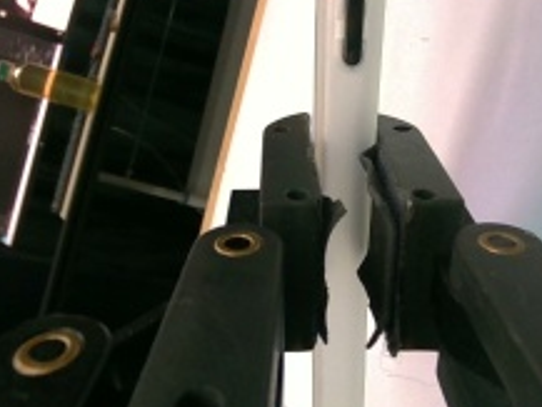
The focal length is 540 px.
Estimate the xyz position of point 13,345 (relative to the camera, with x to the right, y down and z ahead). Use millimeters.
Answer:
(-29, 16, 64)

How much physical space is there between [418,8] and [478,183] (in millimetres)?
104

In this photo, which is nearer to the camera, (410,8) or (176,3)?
(410,8)

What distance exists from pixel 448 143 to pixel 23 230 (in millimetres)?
1536

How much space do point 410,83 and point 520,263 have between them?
186 millimetres

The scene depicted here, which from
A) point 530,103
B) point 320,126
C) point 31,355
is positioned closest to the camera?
point 31,355

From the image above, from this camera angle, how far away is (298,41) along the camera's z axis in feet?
1.258

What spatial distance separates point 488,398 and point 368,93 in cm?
5.4

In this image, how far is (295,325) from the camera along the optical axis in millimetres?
90

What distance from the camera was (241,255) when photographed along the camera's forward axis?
7.4cm

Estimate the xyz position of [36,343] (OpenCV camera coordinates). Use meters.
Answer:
(-0.027, 0.016, 0.065)

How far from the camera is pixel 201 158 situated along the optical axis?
1.728 meters

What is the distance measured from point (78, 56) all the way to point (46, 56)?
0.115 meters

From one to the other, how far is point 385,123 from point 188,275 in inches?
2.28

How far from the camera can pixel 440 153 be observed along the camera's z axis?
212 millimetres

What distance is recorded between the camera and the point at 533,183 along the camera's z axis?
0.549 feet

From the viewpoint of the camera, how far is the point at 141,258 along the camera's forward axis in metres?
1.718

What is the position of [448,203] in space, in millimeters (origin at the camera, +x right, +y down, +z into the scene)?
(27, 0, 82)

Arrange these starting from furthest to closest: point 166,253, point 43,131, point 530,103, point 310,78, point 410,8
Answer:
point 166,253 → point 43,131 → point 310,78 → point 410,8 → point 530,103

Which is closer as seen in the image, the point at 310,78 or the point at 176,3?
the point at 310,78

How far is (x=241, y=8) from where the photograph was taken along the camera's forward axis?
1758 millimetres

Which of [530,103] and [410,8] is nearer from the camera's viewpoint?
[530,103]

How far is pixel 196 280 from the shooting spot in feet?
0.229
